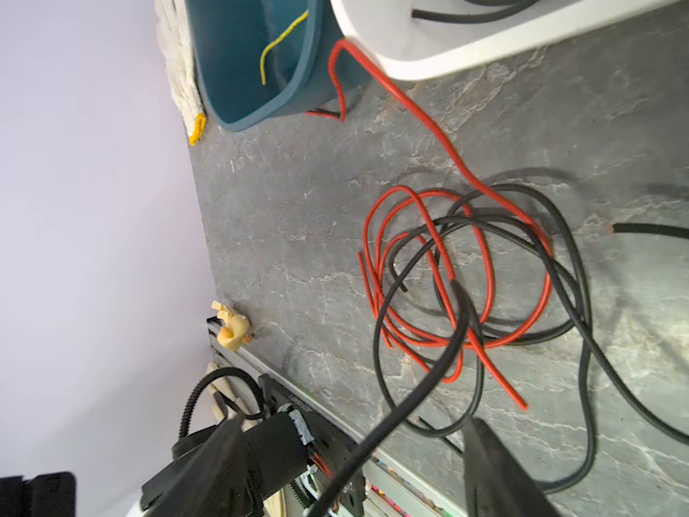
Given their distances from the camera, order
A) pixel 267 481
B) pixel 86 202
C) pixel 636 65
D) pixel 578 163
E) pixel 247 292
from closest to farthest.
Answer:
pixel 636 65 → pixel 578 163 → pixel 267 481 → pixel 247 292 → pixel 86 202

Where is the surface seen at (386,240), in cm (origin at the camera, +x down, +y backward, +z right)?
(-1.3, -25.4, 2.9)

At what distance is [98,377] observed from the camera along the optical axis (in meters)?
0.59

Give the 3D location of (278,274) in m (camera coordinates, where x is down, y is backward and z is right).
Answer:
(0.013, -0.408, -0.069)

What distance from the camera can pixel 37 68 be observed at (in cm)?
49.9

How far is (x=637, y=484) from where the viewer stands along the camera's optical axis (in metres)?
0.17

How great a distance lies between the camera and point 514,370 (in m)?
0.20

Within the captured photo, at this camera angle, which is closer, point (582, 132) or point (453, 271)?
point (582, 132)

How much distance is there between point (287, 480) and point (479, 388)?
25.3 cm

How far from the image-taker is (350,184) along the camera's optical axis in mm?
272

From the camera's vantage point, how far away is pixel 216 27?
0.27 meters

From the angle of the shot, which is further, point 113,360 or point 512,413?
point 113,360

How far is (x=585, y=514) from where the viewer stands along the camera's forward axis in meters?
0.19

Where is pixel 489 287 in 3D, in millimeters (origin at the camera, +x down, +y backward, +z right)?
(13, -198, 75)

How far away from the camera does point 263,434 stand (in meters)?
0.39

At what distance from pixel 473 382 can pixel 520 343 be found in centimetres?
4.5

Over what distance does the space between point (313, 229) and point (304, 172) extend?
4.6 cm

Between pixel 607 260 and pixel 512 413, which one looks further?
pixel 512 413

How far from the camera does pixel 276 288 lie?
421 mm

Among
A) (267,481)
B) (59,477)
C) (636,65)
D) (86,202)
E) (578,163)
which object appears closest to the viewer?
(636,65)

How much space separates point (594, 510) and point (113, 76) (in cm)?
68.1

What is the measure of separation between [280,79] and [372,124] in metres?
0.11

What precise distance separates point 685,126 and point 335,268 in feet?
0.77
